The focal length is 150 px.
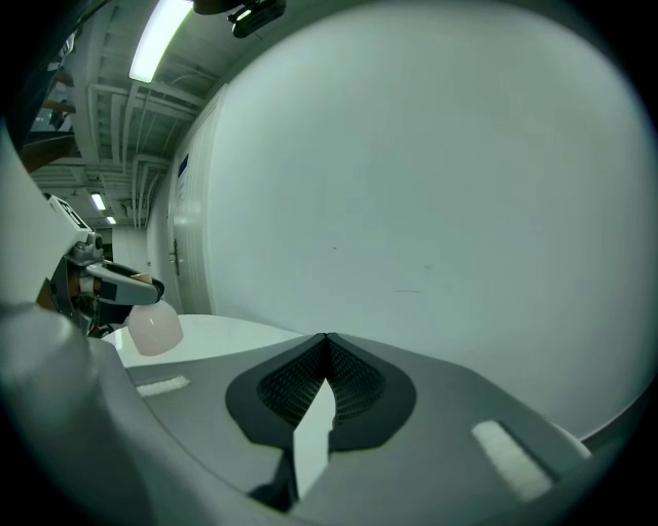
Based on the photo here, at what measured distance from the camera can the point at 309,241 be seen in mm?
369

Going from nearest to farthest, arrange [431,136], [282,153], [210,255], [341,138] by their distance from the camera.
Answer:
[431,136] < [341,138] < [282,153] < [210,255]

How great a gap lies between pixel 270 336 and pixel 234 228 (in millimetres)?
392

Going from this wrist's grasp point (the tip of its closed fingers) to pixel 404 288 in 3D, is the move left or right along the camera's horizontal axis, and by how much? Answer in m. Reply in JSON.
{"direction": "right", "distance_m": 0.154}

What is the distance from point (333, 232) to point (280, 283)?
21.8cm

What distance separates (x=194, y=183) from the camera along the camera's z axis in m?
0.709

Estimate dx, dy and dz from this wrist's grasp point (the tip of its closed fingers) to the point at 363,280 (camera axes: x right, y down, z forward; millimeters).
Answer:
(79, -11, 216)

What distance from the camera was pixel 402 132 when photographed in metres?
0.241

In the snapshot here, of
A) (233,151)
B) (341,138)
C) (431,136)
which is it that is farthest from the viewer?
(233,151)

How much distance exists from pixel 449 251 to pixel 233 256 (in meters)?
0.644

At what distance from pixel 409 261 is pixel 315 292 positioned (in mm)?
230

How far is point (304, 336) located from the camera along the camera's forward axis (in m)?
0.401

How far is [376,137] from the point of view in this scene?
26.5 centimetres

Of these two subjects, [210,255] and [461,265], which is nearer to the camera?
[461,265]

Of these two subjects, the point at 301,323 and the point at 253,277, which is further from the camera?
the point at 253,277

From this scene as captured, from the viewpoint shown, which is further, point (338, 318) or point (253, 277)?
point (253, 277)

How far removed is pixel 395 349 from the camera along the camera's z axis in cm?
30.0

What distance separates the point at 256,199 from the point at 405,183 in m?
0.414

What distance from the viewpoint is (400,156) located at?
0.253 m

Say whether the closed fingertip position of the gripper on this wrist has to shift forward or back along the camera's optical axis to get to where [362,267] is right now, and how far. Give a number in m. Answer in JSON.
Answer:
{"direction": "forward", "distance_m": 0.213}

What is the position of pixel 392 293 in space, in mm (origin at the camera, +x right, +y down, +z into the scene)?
(127, 65, 297)

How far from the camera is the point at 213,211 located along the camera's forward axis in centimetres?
57.8

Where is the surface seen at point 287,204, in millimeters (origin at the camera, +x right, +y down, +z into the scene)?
(-111, -148, 386)

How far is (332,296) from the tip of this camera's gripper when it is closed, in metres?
0.256

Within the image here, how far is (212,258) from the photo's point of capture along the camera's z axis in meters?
0.619

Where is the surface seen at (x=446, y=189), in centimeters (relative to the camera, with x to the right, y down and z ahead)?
(21.2, -13.0, 22.7)

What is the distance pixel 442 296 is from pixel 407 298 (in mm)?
68
